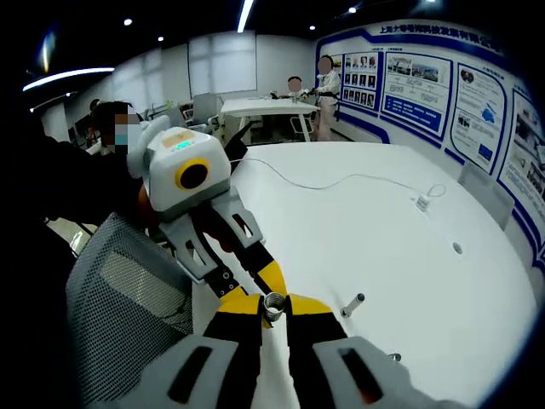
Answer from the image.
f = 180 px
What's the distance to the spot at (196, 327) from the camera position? 19.5 centimetres
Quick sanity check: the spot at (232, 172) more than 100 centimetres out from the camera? No
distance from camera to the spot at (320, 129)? 234.1 centimetres
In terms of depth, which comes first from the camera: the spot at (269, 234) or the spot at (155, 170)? The spot at (155, 170)
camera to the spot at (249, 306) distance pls 8.6 centimetres
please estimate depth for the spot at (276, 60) 328.4 centimetres
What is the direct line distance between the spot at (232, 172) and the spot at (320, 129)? 223.0 centimetres
